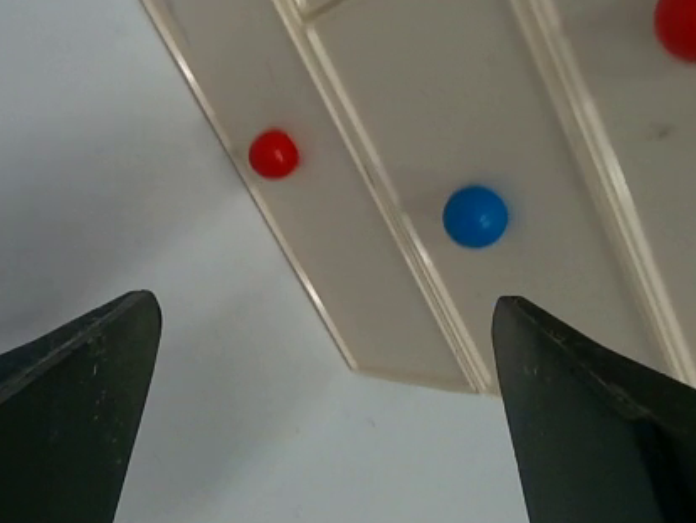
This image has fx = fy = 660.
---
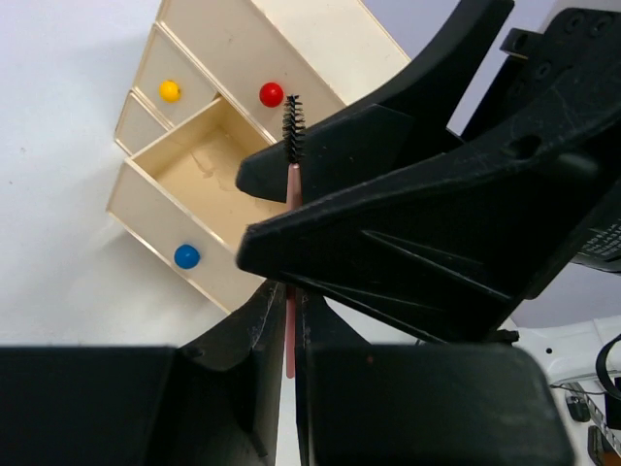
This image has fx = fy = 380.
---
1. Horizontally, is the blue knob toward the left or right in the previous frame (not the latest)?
right
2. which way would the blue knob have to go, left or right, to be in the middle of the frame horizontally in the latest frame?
right
